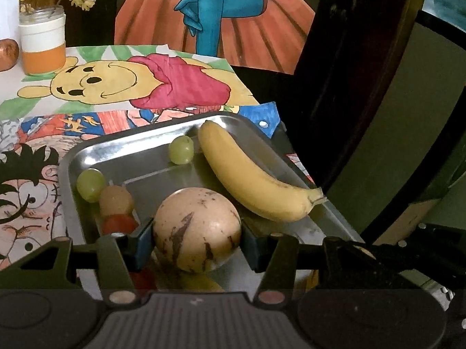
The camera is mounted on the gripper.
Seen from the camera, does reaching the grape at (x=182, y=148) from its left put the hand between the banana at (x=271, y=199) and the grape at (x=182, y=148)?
no
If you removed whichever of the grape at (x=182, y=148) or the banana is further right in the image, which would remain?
the grape
